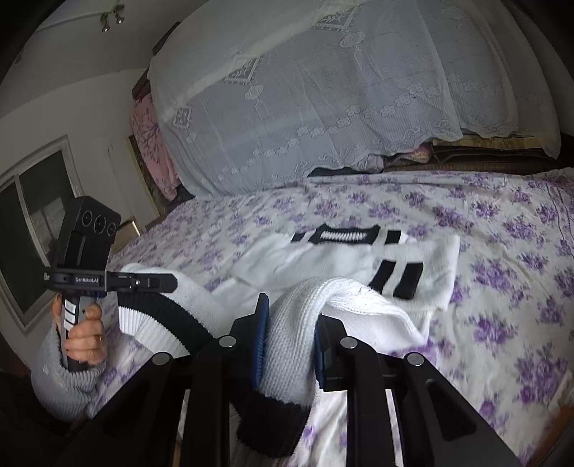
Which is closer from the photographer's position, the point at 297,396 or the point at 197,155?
the point at 297,396

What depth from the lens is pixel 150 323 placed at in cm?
17.2

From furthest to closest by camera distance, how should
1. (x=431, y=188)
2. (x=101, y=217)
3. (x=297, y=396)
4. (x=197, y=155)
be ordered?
(x=197, y=155) → (x=431, y=188) → (x=101, y=217) → (x=297, y=396)

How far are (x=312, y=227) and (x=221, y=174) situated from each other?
2.458 ft

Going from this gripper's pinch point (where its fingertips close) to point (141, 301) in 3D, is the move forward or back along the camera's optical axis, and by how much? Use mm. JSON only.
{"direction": "forward", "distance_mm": 46}

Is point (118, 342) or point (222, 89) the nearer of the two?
point (118, 342)

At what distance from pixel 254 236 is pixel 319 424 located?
48.1 centimetres

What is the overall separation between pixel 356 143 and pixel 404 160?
0.18 meters

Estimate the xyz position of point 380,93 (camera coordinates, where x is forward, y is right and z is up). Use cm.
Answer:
(53.5, 29.3, 47.4)

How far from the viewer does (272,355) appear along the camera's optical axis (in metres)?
0.08

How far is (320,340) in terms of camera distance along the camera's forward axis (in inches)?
3.02

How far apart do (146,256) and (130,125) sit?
1589 millimetres

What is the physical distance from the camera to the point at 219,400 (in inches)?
1.89

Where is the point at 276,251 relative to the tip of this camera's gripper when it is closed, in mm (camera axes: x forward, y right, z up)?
(299, -24, 22)

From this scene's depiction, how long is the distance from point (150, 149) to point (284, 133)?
1.35 m

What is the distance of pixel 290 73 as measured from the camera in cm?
65.6

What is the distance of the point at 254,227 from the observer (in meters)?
0.61

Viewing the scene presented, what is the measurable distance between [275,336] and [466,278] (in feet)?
0.90

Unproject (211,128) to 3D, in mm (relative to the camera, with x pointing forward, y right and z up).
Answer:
(935, -380, 567)

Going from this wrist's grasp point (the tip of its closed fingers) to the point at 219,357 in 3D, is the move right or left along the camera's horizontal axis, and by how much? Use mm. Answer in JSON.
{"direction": "left", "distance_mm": 25}

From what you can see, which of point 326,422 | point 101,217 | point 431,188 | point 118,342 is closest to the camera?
point 326,422

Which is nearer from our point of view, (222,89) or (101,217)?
(101,217)

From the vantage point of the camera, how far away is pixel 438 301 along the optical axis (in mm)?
200

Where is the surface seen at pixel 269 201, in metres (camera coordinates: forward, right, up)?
(0.733, -0.063, 0.142)

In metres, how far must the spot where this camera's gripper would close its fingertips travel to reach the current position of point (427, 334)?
0.16

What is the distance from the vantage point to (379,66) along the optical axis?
480mm

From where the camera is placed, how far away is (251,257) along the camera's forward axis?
44.1 cm
